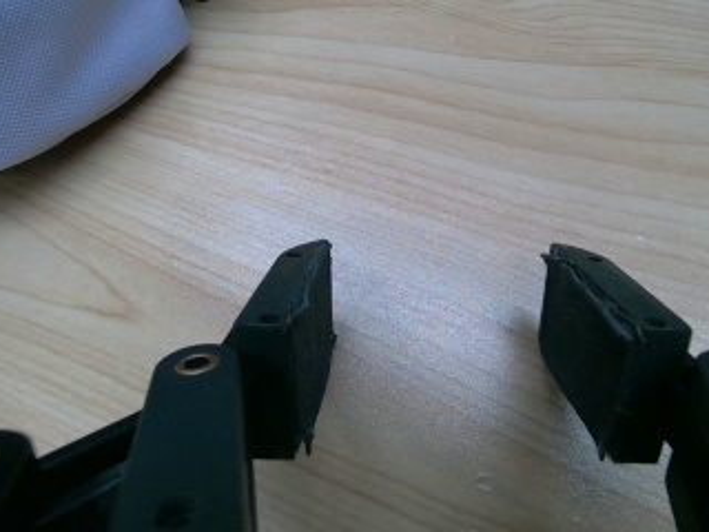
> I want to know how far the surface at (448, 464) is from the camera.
around 96 mm
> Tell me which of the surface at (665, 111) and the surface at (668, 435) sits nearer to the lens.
the surface at (668, 435)
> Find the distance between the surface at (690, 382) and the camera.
around 60 mm
